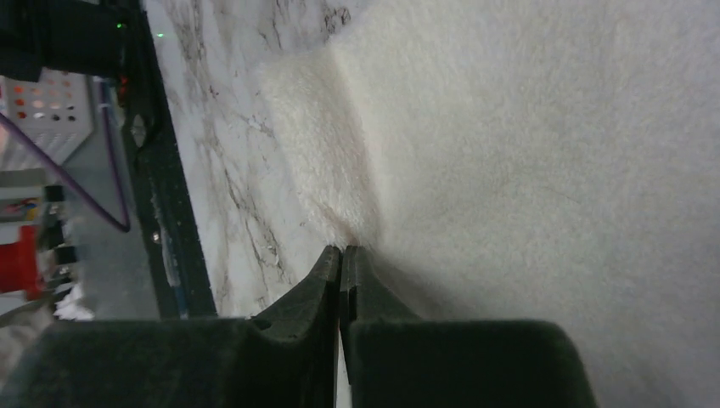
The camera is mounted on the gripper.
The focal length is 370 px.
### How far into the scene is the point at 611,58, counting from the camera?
9.0 cm

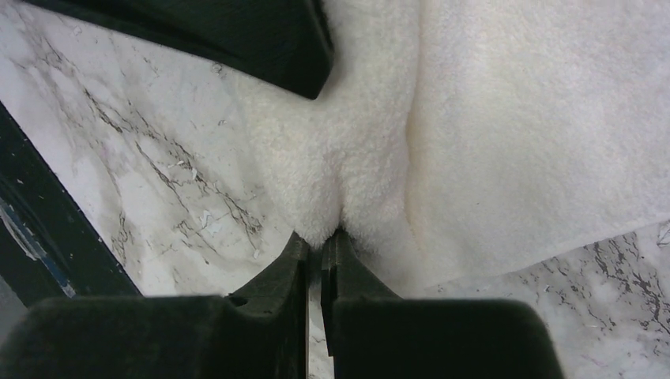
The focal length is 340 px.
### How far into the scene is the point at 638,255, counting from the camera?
13.2 cm

